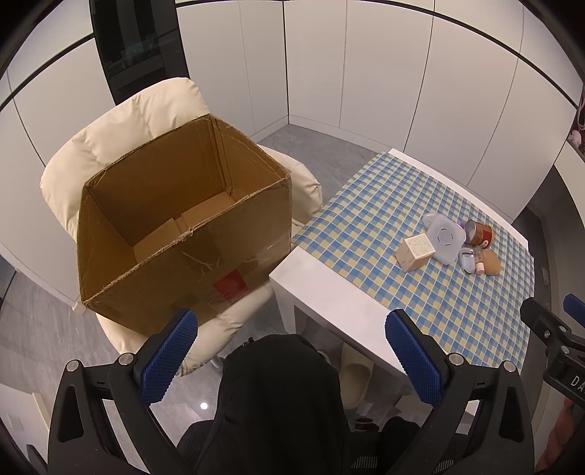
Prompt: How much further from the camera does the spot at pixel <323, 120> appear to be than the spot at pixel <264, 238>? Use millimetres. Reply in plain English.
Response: The front-to-back separation from the spot at pixel <264, 238> back to the spot at pixel <323, 120> is 1065 millimeters.

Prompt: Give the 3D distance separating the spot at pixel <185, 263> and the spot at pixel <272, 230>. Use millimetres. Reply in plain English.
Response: Measured in 3D, the distance from the spot at pixel <185, 263> to the spot at pixel <272, 230> is 125 millimeters.

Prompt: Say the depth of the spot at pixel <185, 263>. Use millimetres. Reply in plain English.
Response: From the viewpoint of this photo, the spot at pixel <185, 263> is 228 millimeters away.

